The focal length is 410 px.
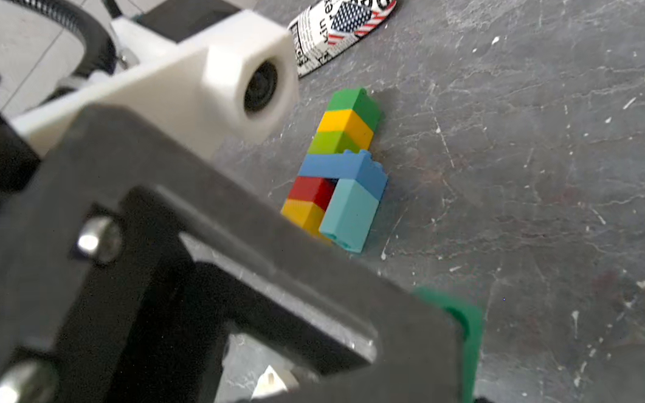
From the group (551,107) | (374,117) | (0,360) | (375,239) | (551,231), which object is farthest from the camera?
(374,117)

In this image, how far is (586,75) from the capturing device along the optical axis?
227 mm

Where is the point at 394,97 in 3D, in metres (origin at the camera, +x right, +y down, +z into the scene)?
(0.062, -0.082, 0.335)

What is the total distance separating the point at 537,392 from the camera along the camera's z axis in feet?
0.58

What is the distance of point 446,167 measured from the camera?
268mm

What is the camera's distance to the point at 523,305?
198 millimetres

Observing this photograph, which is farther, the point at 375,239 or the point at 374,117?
the point at 374,117

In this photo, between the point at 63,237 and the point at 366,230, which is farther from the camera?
the point at 366,230

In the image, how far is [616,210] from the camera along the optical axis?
0.612ft

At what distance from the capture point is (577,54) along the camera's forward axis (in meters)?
0.24

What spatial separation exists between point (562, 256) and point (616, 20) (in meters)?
0.15

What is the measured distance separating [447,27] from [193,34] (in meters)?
0.27

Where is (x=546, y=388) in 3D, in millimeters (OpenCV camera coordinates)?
(101, 79, 176)

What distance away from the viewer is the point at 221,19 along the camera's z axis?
0.13 metres

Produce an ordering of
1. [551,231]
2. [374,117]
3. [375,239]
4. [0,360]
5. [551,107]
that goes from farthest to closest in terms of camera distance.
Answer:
[374,117]
[375,239]
[551,107]
[551,231]
[0,360]

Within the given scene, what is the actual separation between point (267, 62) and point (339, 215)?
0.15 meters

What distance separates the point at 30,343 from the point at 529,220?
216 millimetres

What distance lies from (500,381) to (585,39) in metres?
0.20

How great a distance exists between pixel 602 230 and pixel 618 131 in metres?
0.06

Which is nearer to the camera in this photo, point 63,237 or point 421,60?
point 63,237

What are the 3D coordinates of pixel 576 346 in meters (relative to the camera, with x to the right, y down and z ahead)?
(0.115, 0.061, 0.175)

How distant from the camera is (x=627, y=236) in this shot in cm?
17.9

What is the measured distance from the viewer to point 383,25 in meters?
0.40
